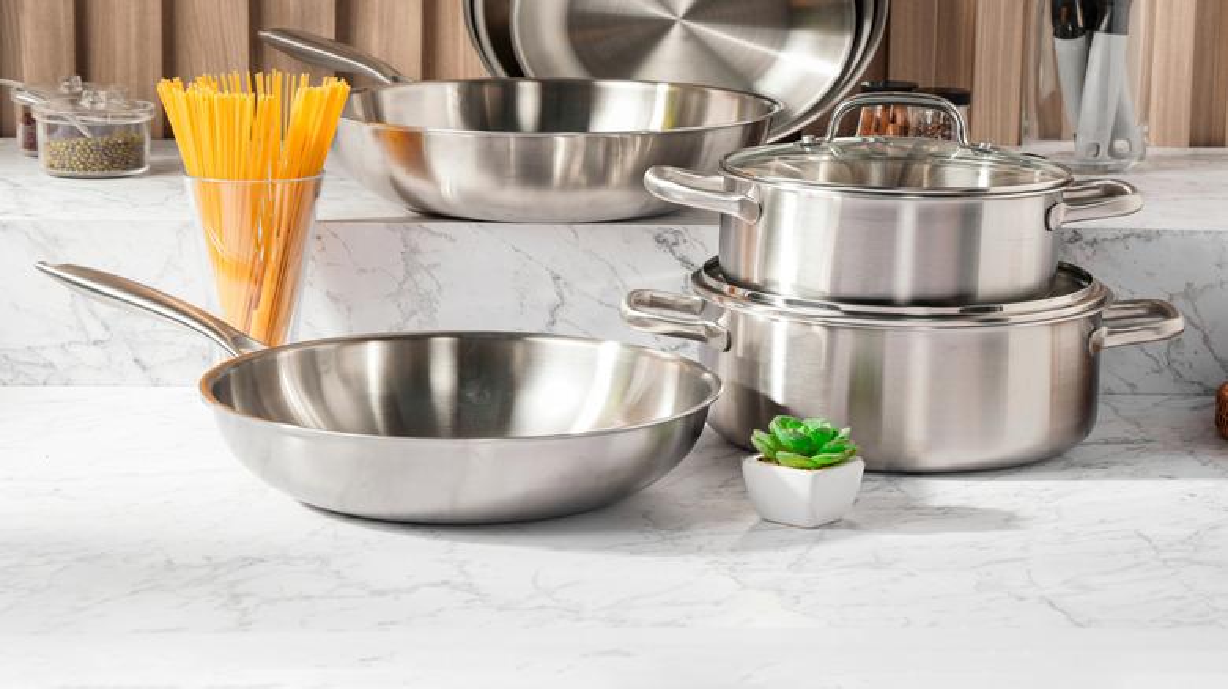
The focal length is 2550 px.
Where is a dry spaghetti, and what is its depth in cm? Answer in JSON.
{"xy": [255, 183], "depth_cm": 156.3}
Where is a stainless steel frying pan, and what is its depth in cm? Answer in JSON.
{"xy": [440, 414], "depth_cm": 150.4}
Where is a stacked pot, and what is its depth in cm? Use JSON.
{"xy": [901, 296], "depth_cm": 143.8}
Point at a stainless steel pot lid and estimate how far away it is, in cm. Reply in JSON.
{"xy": [1041, 309], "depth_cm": 145.2}
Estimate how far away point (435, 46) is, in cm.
205.3
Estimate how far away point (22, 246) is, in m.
1.659
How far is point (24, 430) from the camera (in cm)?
155.5
